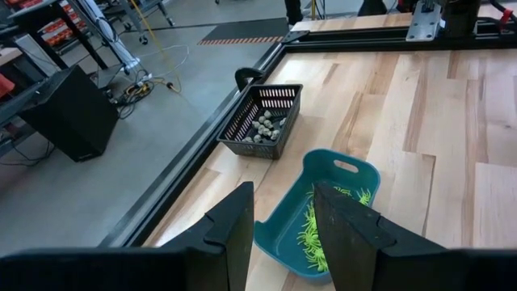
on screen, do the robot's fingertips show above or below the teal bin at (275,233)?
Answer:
above
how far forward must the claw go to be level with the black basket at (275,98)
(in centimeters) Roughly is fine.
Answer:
42 cm
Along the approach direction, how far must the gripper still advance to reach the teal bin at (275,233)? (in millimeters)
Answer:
183 mm
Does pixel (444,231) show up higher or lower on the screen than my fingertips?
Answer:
lower
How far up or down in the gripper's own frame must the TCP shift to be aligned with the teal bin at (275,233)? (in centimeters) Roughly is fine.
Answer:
16 cm down
